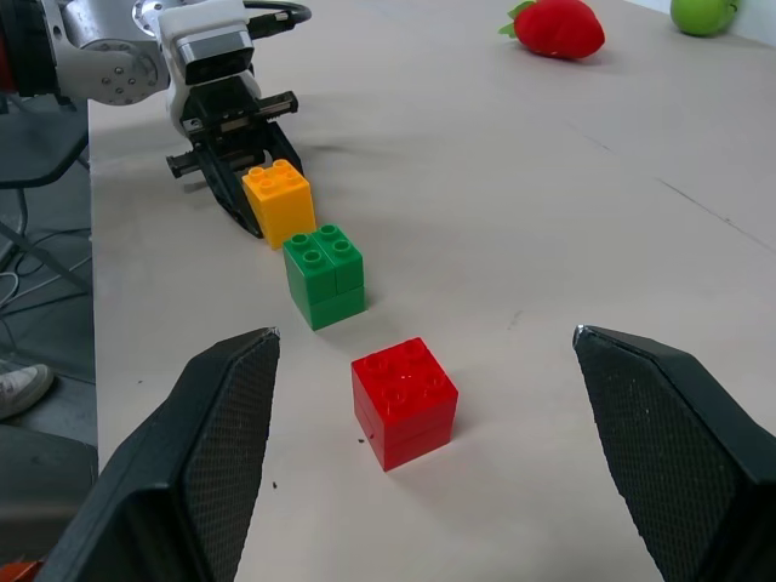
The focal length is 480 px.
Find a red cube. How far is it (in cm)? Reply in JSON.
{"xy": [405, 400], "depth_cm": 16.6}
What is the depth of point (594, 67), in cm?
51.2
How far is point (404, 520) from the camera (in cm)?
16.9
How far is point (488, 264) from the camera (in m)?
0.271
